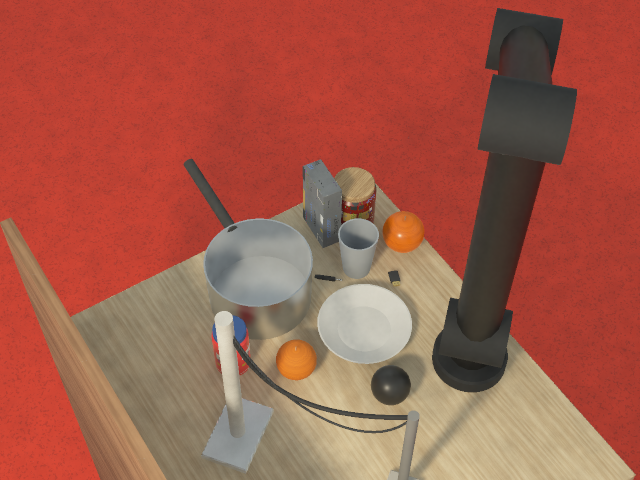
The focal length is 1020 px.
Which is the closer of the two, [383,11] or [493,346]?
[493,346]

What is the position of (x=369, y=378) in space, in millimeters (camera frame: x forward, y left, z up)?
(1843, -90, -251)

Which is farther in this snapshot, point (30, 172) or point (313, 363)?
point (30, 172)

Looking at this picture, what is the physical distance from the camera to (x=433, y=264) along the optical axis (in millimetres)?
2000

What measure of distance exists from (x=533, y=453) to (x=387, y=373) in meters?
0.29

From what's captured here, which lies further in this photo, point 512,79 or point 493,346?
point 493,346

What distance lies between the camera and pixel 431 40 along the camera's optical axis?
12.218 feet

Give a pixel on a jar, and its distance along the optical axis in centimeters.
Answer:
(357, 194), 195.3 centimeters

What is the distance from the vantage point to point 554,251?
3140 mm

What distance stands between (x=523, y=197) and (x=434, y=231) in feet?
5.77

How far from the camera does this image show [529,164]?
4.495ft

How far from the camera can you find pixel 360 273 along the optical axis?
1.96 metres

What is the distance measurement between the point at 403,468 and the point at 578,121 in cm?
214.6

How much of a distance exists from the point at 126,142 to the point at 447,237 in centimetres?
111.8

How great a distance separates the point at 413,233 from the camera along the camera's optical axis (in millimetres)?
1963

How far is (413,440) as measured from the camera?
1.54 metres

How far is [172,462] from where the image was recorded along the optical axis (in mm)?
1741

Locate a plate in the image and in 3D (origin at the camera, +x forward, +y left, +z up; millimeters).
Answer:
(364, 323), at (1910, -84, -157)

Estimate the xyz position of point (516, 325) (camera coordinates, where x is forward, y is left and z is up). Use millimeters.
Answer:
(2974, -575, -250)
